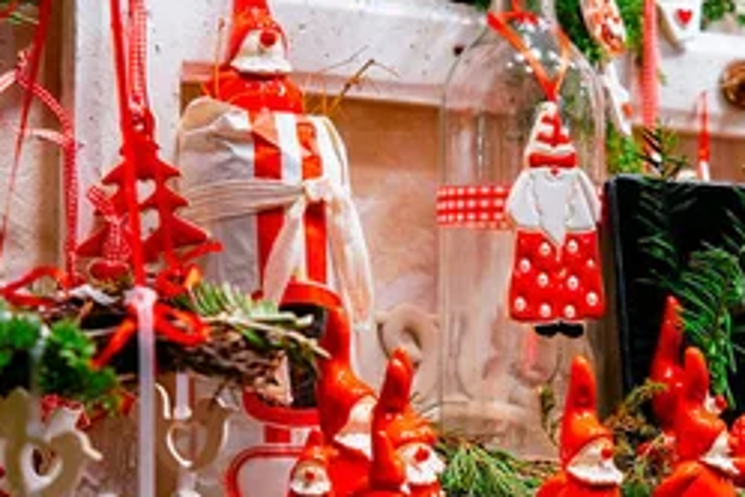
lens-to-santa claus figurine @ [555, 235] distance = 1.6 meters.
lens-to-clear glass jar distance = 1.6 meters.
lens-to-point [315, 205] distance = 1.5 meters.
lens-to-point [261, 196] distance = 1.5 meters.
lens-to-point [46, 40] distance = 1.6 meters.
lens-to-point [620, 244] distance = 1.6 meters.
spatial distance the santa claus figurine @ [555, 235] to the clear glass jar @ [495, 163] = 0.1 meters.
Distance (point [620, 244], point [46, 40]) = 0.3 meters.
